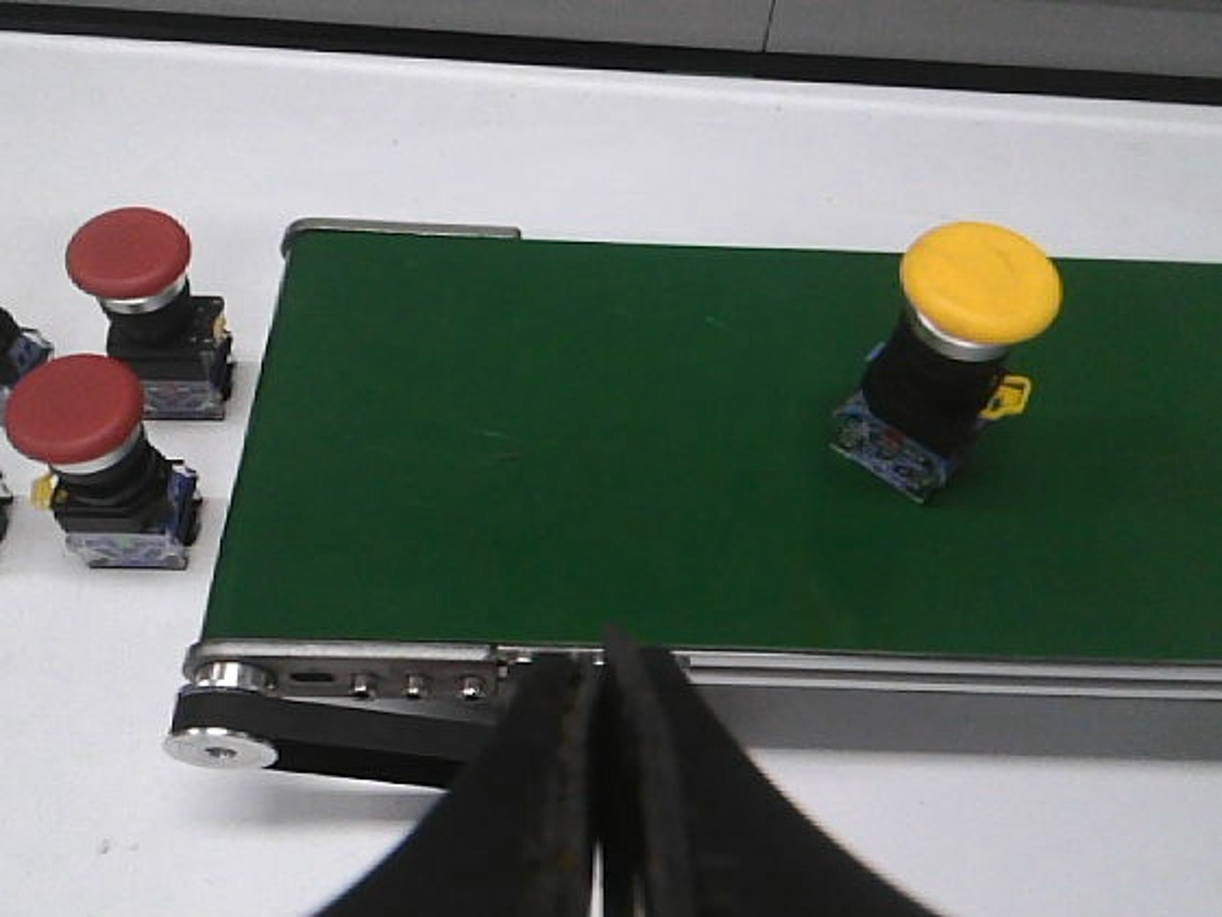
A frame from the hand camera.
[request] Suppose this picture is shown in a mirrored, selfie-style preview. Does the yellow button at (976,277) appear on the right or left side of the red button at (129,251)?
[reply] left
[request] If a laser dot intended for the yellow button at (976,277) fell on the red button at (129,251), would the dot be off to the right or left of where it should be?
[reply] left
